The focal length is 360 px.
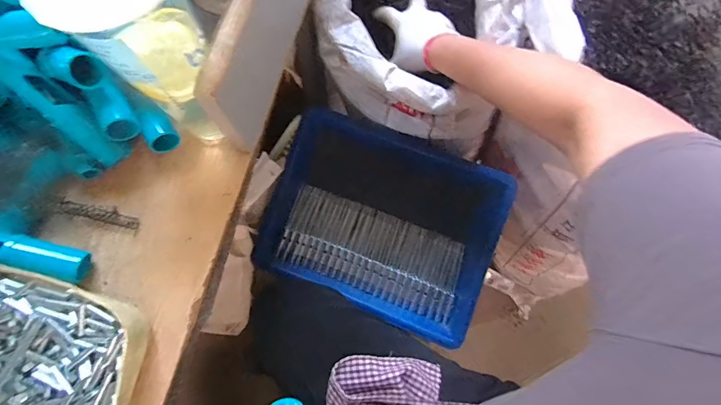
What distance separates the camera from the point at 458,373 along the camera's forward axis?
513 millimetres

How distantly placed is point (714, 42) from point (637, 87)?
14.0 cm

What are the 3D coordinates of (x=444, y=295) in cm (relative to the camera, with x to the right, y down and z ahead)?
(13.5, 15.0, 57.6)

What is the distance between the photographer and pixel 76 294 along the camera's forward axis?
0.969ft

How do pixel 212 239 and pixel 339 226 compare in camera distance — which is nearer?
pixel 212 239

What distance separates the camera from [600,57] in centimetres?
55.8

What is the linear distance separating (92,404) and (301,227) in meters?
0.348

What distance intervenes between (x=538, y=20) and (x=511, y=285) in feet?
2.162

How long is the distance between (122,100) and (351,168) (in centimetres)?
34.0

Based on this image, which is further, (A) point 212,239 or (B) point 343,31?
(B) point 343,31

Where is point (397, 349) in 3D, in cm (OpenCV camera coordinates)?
(5.3, 21.2, 51.6)

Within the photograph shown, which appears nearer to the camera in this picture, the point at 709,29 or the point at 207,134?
the point at 207,134

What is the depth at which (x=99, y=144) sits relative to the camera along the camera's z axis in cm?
34.1

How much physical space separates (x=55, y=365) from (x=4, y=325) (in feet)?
0.170

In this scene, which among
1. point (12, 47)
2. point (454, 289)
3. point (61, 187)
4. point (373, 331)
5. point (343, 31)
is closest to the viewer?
point (12, 47)

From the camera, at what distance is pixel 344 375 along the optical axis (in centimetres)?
43.4

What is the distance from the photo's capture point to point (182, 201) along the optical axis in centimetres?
36.2

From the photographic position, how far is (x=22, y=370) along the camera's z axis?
0.282 m

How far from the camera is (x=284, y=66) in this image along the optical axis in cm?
42.3

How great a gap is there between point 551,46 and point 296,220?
42.3 centimetres

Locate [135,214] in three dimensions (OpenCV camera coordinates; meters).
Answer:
(-0.225, 0.012, 0.359)

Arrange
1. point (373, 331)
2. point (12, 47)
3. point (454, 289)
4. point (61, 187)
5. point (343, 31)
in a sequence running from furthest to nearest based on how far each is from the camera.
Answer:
point (454, 289)
point (373, 331)
point (343, 31)
point (61, 187)
point (12, 47)

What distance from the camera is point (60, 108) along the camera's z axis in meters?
0.324
